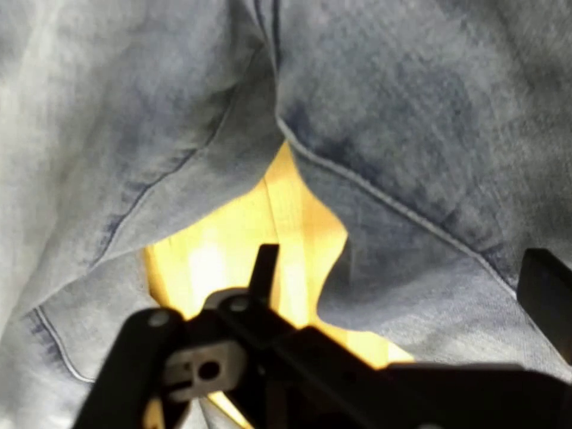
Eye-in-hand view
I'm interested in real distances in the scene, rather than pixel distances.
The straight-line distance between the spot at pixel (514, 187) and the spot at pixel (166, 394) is 12.3 centimeters.
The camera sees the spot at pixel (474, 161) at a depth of 14.2 centimeters.
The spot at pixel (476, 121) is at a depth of 13.8 centimeters.
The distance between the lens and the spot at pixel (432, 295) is 16.4 centimeters.
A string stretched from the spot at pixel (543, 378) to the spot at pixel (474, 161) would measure 7.6 centimeters.
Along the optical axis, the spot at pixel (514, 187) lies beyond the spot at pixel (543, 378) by 5.4 centimeters.
